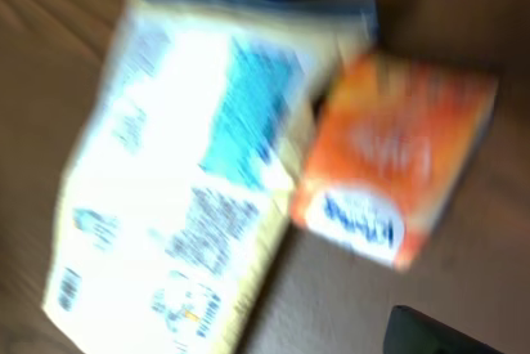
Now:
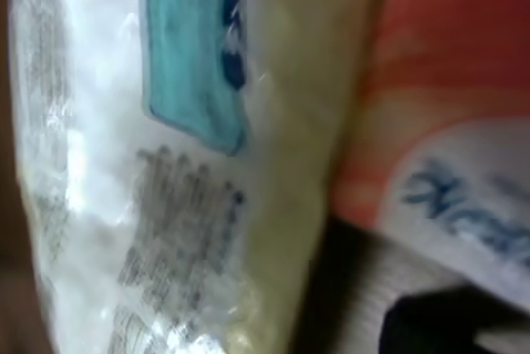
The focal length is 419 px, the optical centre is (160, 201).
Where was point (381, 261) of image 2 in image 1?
[303, 248]
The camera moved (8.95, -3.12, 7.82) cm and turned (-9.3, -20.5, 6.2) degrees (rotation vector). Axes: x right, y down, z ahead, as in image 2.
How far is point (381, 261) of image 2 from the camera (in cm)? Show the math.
In image 1: (303, 248)
Lens distortion: small
With the camera's turn undone = (303, 248) rotated by (9.3, 20.5, -6.2) degrees = (504, 153)
Parallax in x = 504 - 381 = 123 px
Pixels from centre = 504 - 160 = 344 px
Depth = (focal length · move right - pixels from centre · move ahead) / parallax = (419 · 8.95 - 344 · 7.82) / 123 = (3750.05 - 2690.08) / 123 = 1059.97 / 123 = 8.6 cm
